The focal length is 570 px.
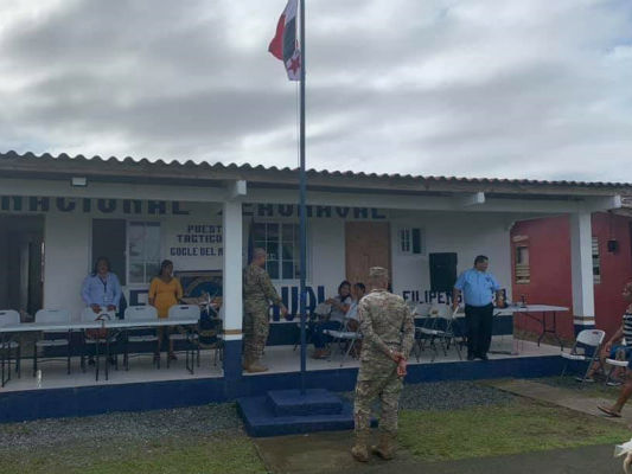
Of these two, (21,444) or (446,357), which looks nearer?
(21,444)

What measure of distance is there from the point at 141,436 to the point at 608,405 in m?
5.62

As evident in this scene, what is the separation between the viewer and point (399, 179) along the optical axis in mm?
7824

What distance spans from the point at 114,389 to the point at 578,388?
635cm

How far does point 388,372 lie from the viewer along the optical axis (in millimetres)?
5146

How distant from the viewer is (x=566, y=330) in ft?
48.8

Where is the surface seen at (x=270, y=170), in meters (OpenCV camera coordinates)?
(-0.56, -0.83, 7.13)

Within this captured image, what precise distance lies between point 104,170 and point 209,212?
3276 mm

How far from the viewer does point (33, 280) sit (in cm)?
1028

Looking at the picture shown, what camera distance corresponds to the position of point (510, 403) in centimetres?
736

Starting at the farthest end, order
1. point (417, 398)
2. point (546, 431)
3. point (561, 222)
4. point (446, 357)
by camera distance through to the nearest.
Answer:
point (561, 222)
point (446, 357)
point (417, 398)
point (546, 431)

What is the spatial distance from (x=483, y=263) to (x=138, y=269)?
5.51 meters

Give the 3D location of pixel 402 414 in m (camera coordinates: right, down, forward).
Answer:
(1.02, 2.09, 6.80)

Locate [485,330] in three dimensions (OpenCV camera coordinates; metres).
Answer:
(2.60, 1.43, 8.92)

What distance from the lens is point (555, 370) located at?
914 centimetres

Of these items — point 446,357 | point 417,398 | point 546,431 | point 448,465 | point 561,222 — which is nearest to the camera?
point 448,465

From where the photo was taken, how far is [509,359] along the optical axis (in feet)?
29.3

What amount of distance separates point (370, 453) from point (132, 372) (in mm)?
3809

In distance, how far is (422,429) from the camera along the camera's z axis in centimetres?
616

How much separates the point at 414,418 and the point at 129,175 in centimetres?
430

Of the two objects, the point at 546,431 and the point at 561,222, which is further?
the point at 561,222

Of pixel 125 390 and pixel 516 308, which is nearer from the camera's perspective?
pixel 125 390

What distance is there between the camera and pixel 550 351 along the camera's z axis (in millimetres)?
9710
